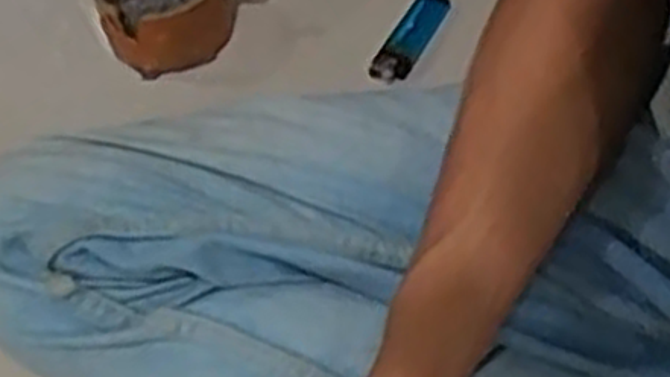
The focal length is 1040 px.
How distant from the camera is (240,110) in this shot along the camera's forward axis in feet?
1.689

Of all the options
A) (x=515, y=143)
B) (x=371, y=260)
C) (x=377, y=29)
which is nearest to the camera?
(x=515, y=143)

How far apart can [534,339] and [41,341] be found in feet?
0.739

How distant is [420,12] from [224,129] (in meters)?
0.243

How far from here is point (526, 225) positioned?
1.444 ft

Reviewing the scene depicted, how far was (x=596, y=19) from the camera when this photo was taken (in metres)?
0.445

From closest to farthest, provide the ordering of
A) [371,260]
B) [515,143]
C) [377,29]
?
[515,143] < [371,260] < [377,29]

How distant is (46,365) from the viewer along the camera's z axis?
19.91 inches

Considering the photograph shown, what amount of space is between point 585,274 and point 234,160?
0.557 ft

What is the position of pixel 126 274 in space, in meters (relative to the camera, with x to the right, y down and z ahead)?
(-0.091, 0.038, 0.470)

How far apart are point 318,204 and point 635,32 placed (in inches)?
6.48

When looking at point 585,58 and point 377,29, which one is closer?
point 585,58

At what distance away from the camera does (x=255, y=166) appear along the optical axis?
0.488 m

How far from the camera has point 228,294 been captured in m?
0.474

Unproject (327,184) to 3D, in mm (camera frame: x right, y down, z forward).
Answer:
(-3, -2, 486)

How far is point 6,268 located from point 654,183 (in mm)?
295

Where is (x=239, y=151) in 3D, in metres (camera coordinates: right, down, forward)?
(-0.045, -0.018, 0.492)

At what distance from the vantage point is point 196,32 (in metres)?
0.681

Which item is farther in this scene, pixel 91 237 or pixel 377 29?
pixel 377 29

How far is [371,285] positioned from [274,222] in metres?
0.053

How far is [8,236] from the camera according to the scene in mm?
480

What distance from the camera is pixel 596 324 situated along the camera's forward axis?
0.478 m

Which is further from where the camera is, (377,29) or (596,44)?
(377,29)
